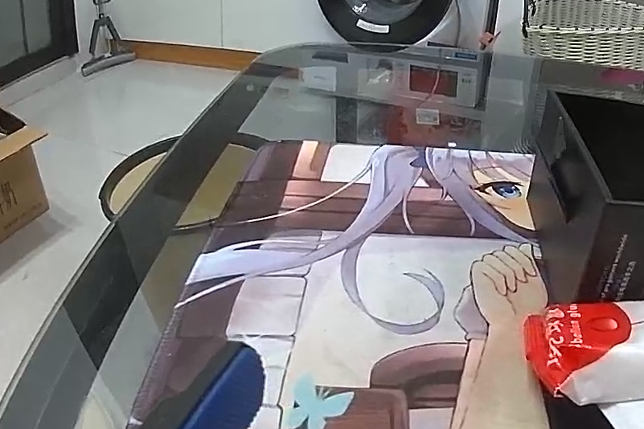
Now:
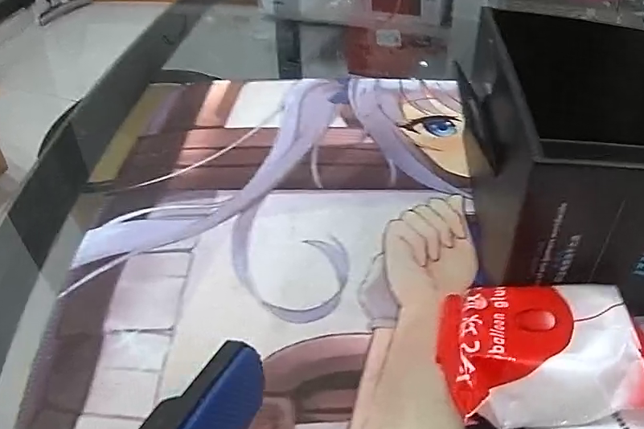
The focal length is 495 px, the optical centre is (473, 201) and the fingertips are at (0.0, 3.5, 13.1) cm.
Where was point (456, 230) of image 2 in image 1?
[528, 269]
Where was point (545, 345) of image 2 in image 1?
[612, 339]
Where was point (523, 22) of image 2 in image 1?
[578, 102]
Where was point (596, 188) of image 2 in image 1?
out of view
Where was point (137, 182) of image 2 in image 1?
[244, 219]
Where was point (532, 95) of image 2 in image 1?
[597, 157]
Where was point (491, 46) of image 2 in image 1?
[560, 122]
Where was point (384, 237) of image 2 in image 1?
[471, 273]
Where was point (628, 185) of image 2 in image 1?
out of view
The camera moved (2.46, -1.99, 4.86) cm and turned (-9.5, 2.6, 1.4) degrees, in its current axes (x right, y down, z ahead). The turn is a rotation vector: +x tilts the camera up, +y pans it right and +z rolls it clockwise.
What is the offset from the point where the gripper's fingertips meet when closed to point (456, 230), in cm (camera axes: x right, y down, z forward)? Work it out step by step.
In image 1: (528, 269)
Lens distortion: small
Corrected for the turn = (528, 269) rotated by (9.5, -2.6, -1.4) degrees = (506, 185)
Parallax in x = 506 - 456 = 50 px
Pixels from centre = 506 - 473 = 33 px
Depth = (focal length * move right - pixels from centre * move ahead) / parallax = (495 * 2.46 - 33 * 4.86) / 50 = (1217.7 - 160.38) / 50 = 1057.32 / 50 = 21.1 cm
Right of the camera = (x - centre x) * depth / focal length = (456 - 473) * 21.1 / 495 = -0.7 cm
Down from the camera = (y - centre y) * depth / focal length = (230 - 201) * 21.1 / 495 = 1.2 cm
From the fingertips = (right, down, depth) - fingertips = (-0.7, 1.2, 21.1) - (0.0, 3.5, 13.1) = (-0.7, -2.3, 8.0) cm
Between the fingers? no
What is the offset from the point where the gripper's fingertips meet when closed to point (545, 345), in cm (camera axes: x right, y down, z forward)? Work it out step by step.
In image 1: (612, 339)
Lens distortion: small
Corrected for the turn = (612, 339) rotated by (9.5, -2.6, -1.4) degrees = (586, 250)
Parallax in y = 250 - 345 = -95 px
Pixels from centre = 250 - 201 = 49 px
Depth = (focal length * move down - pixels from centre * move ahead) / parallax = (495 * (-1.99) - 49 * 4.86) / (-95) = (-985.05 - 238.14) / (-95) = -1223.19 / (-95) = 12.9 cm
Right of the camera ~ 1.9 cm
Down from the camera ~ 3.9 cm
From the fingertips = (right, down, depth) - fingertips = (1.9, 3.9, 12.9) - (0.0, 3.5, 13.1) = (1.9, 0.4, -0.2) cm
Between the fingers? yes
